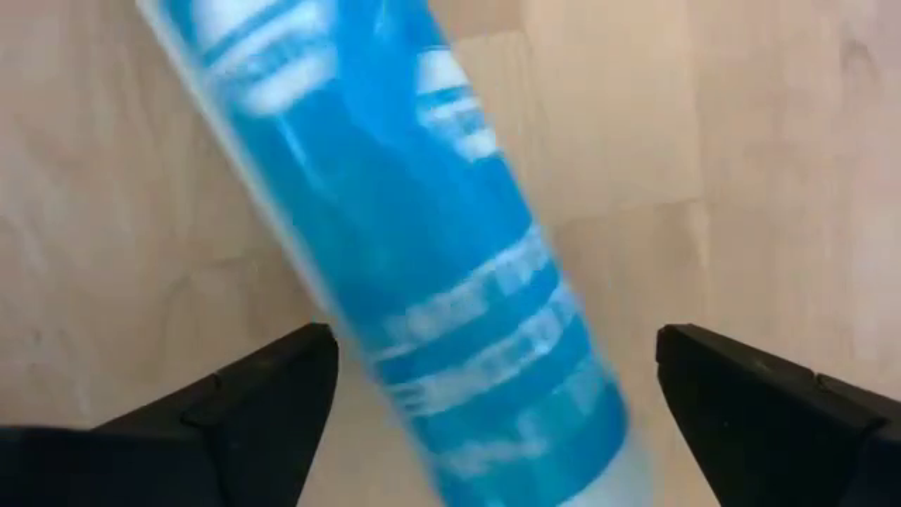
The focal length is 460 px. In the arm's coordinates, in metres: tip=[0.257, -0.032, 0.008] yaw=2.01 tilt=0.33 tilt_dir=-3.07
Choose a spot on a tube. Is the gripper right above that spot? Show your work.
Tube: at (451, 283)
Where the gripper would land: (497, 334)
Offset right in the image ≈ -0.014 m
Offset up in the image ≈ 0.014 m
Image right, in the arm's axes = (cos(yaw), sin(yaw)) = (cos(2.01), sin(2.01)) = (-0.425, 0.905)
Image up, in the arm's axes = (-sin(yaw), cos(yaw)) = (-0.905, -0.425)
Move = offset right · image right + offset up · image up = -0.014 · (-0.425, 0.905) + 0.014 · (-0.905, -0.425) = (-0.007, -0.019) m
Goal = tip + move = (0.257, -0.032) + (-0.007, -0.019) = (0.250, -0.051) m
Distance to move = √((-0.007)² + (-0.019)²) = 0.02025 m
Lined up (within 0.02 m)? 0.02025 ≥ 0.02, so no
